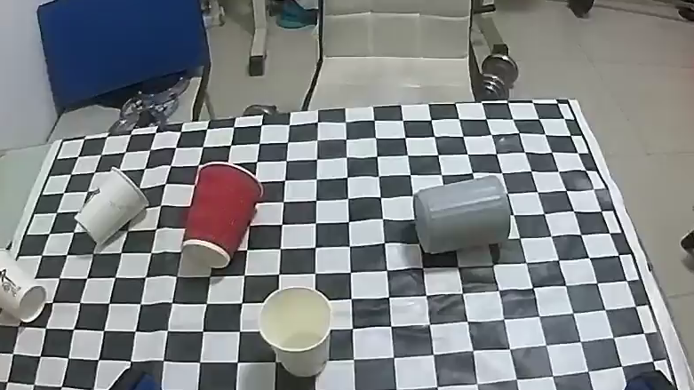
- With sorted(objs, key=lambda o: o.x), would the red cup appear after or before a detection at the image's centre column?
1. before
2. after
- 1
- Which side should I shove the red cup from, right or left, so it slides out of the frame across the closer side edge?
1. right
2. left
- 1
